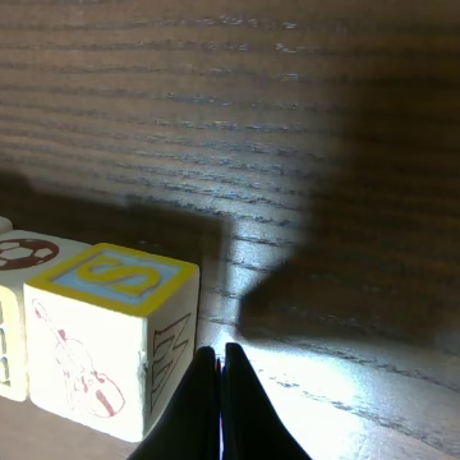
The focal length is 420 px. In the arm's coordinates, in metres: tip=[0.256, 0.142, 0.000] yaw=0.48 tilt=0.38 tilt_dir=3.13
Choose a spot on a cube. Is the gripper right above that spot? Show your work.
Cube: pixel (111, 300)
Going straight down, the gripper lands at: (229, 349)
Gap right in the picture ≈ -0.015 m
Gap up in the picture ≈ 0.024 m
Picture right, in the arm's axes = (cos(yaw), sin(yaw)) = (cos(0.48), sin(0.48)) = (0.887, 0.462)
Picture up, in the arm's axes = (-sin(yaw), cos(yaw)) = (-0.462, 0.887)
Move = gap right × picture right + gap up × picture up = -0.015 × (0.887, 0.462) + 0.024 × (-0.462, 0.887) = (-0.024, 0.014) m
New position = tip + move = (0.256, 0.142) + (-0.024, 0.014) = (0.232, 0.156) m
Distance to move = √((-0.024)² + 0.014²) = 0.028 m
Lined up (within 0.02 m)? 0.028 ≥ 0.02, so no
